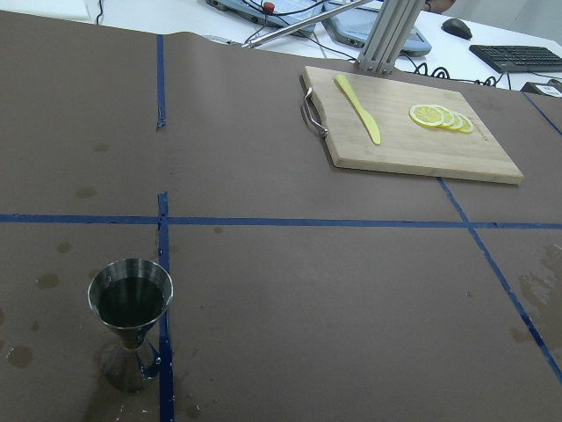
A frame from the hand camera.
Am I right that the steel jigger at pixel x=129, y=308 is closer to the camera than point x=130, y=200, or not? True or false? true
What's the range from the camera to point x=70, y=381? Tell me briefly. Roughly 0.31 meters.
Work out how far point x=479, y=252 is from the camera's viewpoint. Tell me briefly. Somewhere near 0.53 meters.
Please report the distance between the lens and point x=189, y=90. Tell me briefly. It's roughly 0.60 meters from the lens.
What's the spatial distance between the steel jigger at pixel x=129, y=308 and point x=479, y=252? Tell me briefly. Close to 0.44 meters.
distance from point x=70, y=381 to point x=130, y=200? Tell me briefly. Best guess: 0.19 meters.
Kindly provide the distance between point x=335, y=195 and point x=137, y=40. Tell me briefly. Roughly 0.41 meters.
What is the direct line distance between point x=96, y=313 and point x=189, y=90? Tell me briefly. About 0.43 meters, straight-line.
